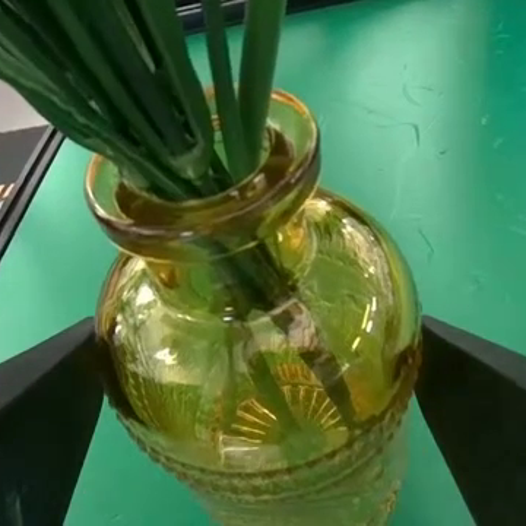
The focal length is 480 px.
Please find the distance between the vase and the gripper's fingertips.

30 mm

